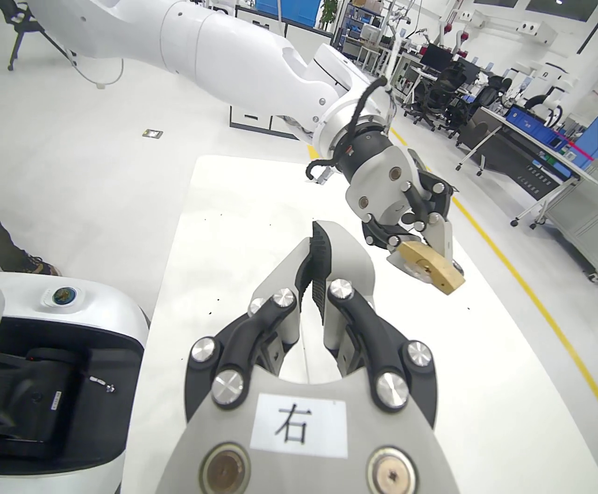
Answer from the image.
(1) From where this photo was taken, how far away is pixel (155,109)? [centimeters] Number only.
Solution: 215.3
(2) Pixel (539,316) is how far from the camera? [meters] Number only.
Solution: 1.489
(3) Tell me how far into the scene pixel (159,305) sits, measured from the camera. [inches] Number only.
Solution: 11.3
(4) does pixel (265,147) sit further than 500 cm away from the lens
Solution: no
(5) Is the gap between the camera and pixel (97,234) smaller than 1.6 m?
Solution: yes
